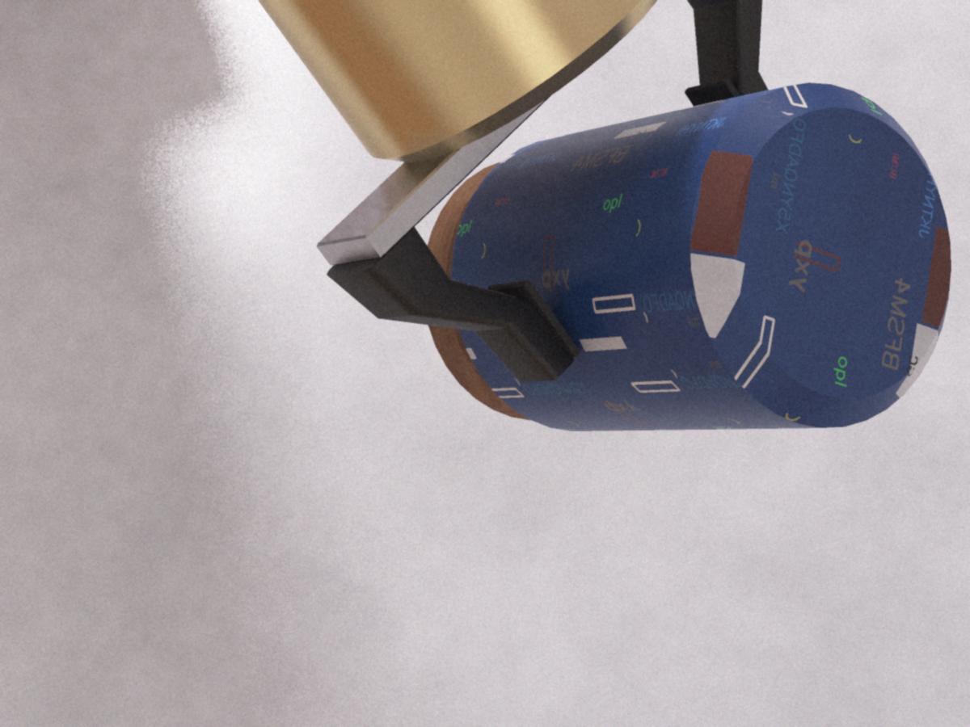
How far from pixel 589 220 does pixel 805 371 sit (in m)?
0.058

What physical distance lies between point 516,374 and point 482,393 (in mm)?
50

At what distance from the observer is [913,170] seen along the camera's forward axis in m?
0.441

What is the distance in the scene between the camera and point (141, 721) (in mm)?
629

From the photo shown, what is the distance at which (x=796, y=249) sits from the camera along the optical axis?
0.423 metres

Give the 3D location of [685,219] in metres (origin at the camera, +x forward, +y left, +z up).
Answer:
(0.418, -0.040, 0.029)

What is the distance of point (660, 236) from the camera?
42.4 centimetres

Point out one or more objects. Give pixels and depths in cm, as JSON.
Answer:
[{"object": "jar", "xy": [711, 266], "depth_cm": 41.4}]

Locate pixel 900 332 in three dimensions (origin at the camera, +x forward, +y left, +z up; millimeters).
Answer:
(437, -87, 7)

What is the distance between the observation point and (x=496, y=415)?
68.3cm

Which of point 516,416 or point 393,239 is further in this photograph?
point 516,416

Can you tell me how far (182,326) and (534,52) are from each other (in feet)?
1.009

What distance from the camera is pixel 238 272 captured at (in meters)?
0.711

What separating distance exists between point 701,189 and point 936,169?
1.108 ft

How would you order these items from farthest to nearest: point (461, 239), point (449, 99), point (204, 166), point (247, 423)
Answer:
point (204, 166) → point (247, 423) → point (461, 239) → point (449, 99)

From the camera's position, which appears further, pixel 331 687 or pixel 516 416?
pixel 331 687

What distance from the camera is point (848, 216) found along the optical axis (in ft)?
1.412

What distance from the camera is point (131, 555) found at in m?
0.657
